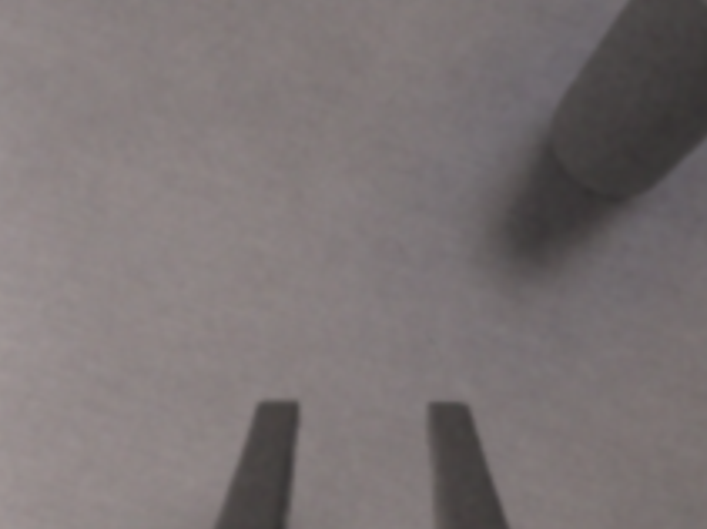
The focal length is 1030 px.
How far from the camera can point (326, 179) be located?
0.879ft

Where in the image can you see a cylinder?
(701, 35)

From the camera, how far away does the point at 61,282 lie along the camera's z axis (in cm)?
25.1

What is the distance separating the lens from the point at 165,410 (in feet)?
0.804

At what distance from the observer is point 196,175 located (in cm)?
26.4
